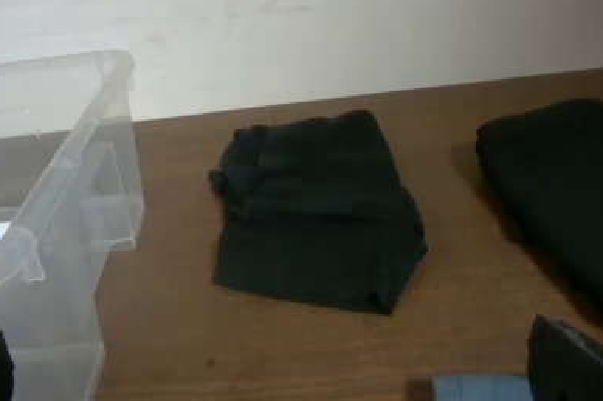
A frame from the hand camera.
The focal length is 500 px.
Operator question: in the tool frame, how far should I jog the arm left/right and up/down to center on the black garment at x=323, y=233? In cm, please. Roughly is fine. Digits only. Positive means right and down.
5, 12
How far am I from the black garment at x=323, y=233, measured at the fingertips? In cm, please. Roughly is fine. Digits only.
27
